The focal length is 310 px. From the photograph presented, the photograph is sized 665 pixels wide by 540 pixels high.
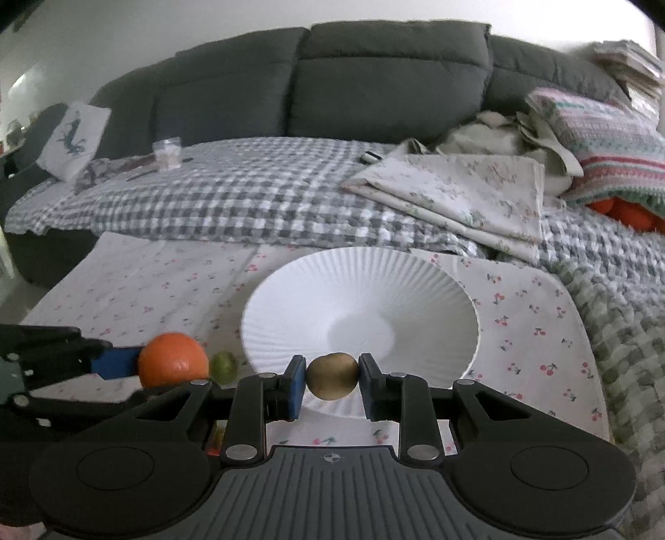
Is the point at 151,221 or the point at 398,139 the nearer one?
the point at 151,221

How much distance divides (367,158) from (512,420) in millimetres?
629

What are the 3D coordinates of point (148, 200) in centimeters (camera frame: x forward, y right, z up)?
(50.4, -35.6, 16.7)

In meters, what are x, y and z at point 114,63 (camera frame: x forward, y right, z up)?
(1.009, -1.171, 1.197)

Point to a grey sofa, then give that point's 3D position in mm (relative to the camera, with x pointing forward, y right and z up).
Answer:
[374,79], at (731, 115, 590)

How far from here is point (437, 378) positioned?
0.745 feet

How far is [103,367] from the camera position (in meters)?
0.132

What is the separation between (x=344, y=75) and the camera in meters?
0.758

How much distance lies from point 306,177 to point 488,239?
0.322 m

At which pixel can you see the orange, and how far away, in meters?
(172, 365), 0.136 meters

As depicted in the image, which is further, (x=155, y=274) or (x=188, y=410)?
(x=155, y=274)

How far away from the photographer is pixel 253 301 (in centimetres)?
29.4

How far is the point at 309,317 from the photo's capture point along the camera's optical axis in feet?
1.032

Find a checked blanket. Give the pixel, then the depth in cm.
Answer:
[249, 195], 47.4 cm

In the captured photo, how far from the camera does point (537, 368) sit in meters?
0.239

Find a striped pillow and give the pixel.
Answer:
[603,137]

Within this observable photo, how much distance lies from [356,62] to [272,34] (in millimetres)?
367

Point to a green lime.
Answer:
(222,366)

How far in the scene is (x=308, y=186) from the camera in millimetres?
489

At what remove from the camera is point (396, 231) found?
1.339 feet

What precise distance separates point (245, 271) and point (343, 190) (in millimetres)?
202

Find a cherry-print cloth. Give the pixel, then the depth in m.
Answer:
(158, 286), 0.389 m

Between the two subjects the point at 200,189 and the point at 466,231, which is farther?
the point at 200,189
